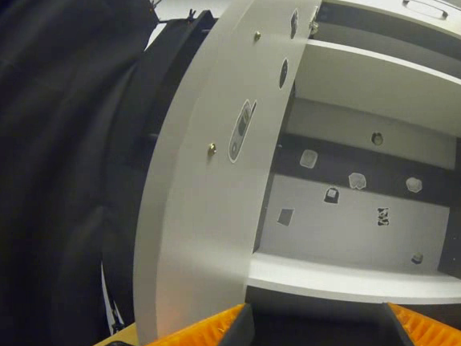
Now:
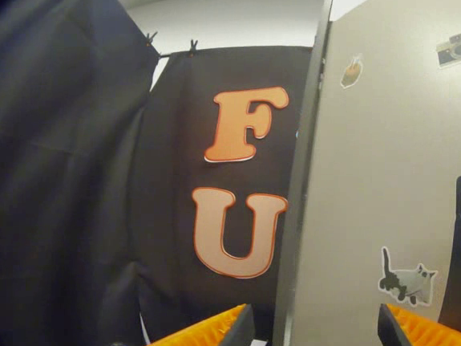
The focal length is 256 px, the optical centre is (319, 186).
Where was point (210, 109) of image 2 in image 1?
hidden
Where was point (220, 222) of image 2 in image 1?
hidden
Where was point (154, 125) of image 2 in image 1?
[143, 81]
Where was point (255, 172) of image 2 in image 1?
hidden
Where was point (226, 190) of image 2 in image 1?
hidden
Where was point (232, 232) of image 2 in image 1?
hidden
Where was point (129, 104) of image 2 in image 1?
[124, 59]
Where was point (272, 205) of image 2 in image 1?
hidden
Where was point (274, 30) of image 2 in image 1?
hidden
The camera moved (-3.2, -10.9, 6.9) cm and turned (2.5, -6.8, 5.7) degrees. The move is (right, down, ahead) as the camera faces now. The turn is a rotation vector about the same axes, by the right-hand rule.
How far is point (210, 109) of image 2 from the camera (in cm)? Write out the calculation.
Same point in image 1: hidden, so can't triangulate
Depth ≈ 82.5 cm
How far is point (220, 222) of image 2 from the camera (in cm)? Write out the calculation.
Same point in image 1: hidden, so can't triangulate
Depth ≈ 76.8 cm
